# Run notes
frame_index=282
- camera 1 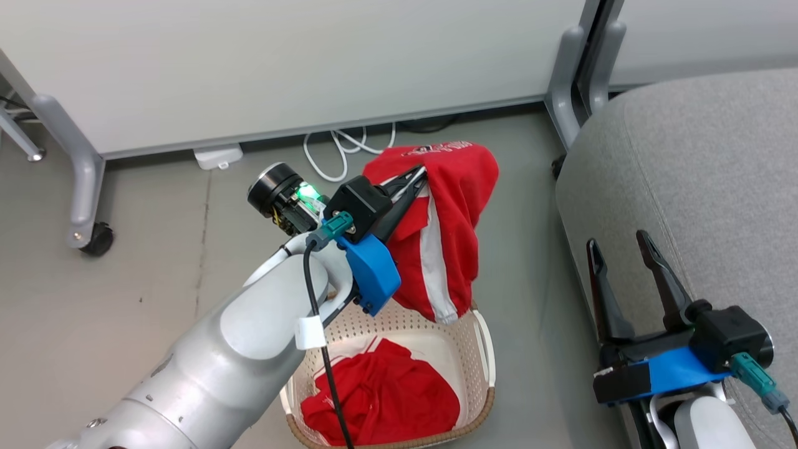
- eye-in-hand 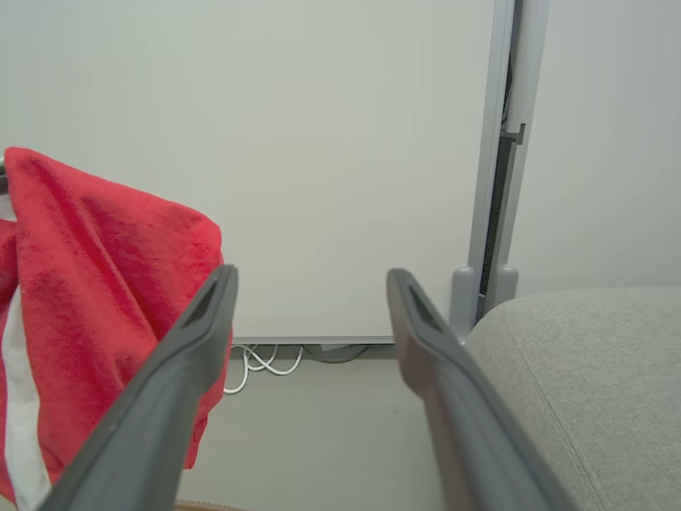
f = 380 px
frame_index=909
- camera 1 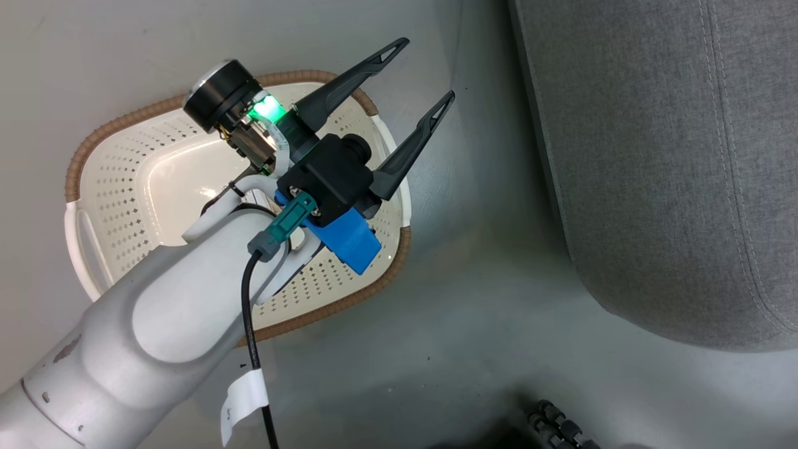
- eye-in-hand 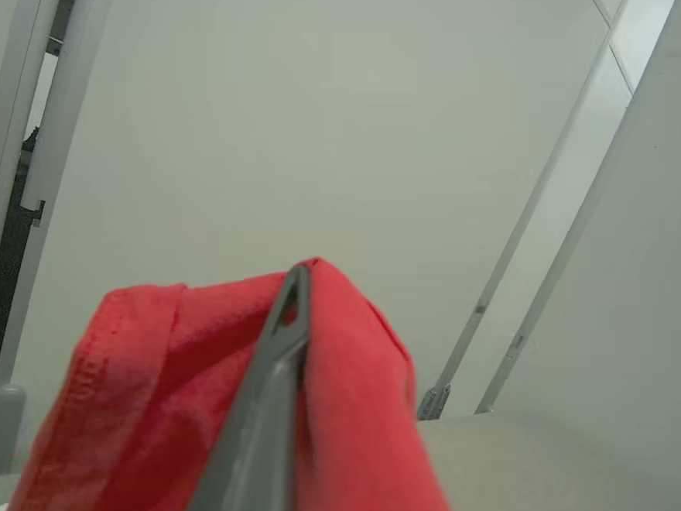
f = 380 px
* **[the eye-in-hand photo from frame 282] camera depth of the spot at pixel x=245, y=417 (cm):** 72.7
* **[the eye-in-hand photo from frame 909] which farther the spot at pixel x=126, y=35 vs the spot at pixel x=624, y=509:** spot at pixel x=624, y=509
